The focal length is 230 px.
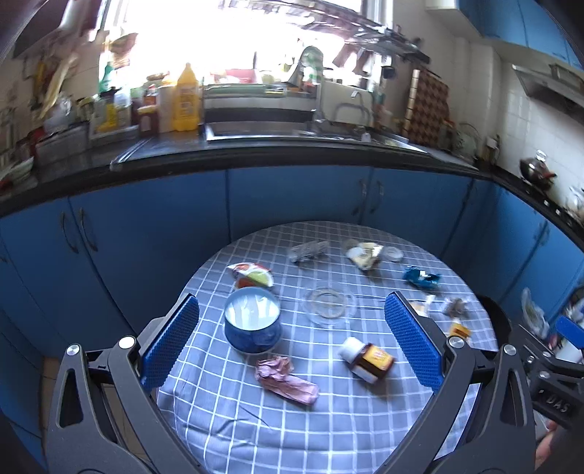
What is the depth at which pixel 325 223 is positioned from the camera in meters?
0.553

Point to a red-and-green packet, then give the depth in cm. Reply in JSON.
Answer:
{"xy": [252, 275], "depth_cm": 33.5}

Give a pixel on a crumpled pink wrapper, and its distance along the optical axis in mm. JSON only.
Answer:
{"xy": [285, 376], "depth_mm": 223}

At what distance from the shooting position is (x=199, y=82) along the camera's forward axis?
57.0 centimetres

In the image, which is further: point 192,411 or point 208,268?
point 208,268

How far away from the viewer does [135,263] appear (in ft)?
1.455

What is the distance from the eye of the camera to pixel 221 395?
207mm

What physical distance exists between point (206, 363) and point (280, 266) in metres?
0.220

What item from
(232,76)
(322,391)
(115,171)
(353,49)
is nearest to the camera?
(322,391)

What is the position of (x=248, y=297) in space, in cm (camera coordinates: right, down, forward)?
(-5.7, 8.1, 28.5)

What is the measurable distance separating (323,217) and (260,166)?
226mm

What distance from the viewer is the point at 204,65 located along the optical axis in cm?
62.2

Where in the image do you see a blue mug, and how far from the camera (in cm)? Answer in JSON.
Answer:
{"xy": [253, 325], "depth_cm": 24.8}

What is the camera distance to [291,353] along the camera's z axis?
269 mm

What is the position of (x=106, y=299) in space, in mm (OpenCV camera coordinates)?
(-509, 178, 447)

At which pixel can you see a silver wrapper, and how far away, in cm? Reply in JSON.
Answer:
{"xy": [308, 251], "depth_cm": 41.7}

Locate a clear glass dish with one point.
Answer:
(330, 305)

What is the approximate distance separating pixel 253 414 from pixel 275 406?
0.089 feet

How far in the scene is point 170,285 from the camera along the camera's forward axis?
0.516 meters

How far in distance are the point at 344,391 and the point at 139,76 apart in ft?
3.560

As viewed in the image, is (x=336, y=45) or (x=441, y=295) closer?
(x=441, y=295)

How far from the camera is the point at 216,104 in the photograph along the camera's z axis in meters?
0.768
